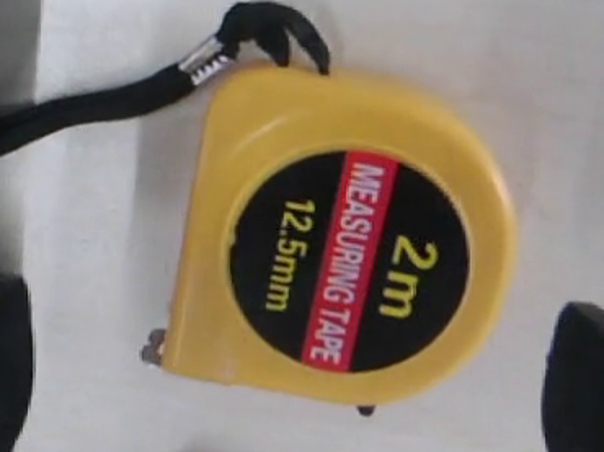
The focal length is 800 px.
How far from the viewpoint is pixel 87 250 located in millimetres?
162

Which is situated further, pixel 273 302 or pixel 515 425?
pixel 515 425

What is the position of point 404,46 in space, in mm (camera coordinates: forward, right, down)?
(145, 19, -33)

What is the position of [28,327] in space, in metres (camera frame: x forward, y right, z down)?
(0.119, -0.040, 0.015)

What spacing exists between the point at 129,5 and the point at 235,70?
0.024m

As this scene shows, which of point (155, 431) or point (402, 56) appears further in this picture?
point (155, 431)

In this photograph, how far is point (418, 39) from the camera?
144 mm

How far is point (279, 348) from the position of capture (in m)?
0.143

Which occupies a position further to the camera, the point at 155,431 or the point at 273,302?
the point at 155,431

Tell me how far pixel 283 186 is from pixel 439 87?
0.037m

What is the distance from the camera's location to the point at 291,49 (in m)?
0.137

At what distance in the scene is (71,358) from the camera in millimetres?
170

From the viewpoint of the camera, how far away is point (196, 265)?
0.140 meters

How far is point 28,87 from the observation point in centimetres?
15.0

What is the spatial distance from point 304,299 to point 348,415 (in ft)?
0.139

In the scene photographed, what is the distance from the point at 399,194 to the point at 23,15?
76 millimetres

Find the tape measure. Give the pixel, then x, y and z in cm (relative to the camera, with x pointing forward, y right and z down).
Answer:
[348,239], at (13.6, 0.8, 0.2)

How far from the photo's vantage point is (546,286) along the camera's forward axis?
0.160 meters
